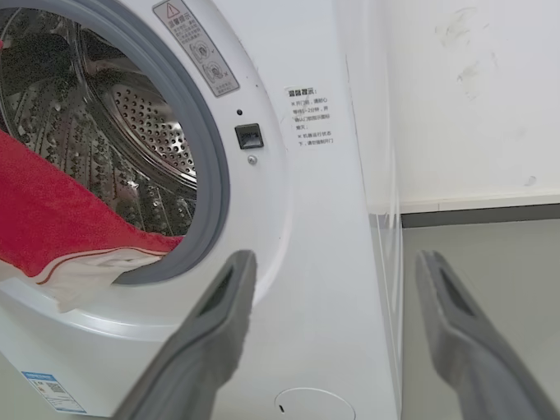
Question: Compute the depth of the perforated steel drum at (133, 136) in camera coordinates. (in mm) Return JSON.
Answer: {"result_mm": 902}

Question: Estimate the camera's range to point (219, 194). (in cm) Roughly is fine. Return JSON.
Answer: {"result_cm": 42}

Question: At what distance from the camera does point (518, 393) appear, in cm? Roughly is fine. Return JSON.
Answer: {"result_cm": 6}

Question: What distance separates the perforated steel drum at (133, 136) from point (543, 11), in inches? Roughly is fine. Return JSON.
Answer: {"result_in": 34}

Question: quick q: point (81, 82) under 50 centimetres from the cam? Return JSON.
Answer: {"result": false}

